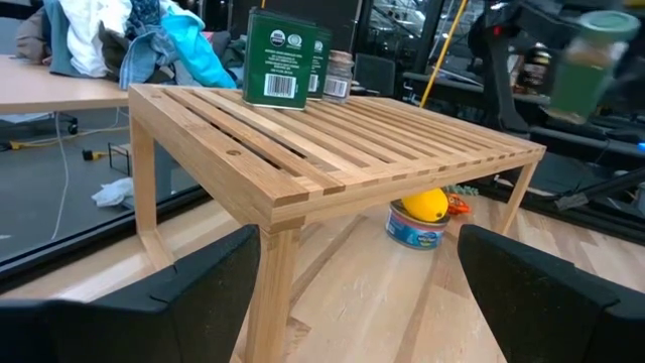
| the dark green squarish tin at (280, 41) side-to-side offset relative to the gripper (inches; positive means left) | 2.0 |
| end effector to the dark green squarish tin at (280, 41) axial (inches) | 8.5 |
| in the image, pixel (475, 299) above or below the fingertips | below |
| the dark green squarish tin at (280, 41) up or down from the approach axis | up |
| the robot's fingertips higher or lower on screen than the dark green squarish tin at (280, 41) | lower |
